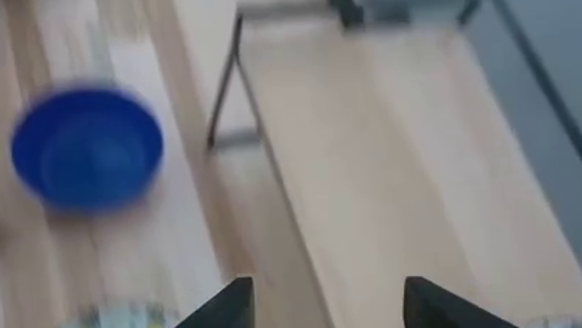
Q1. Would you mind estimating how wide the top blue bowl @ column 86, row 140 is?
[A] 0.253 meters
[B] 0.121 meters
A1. [B] 0.121 meters

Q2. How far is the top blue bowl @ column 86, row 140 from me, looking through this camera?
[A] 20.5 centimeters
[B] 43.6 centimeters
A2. [B] 43.6 centimeters

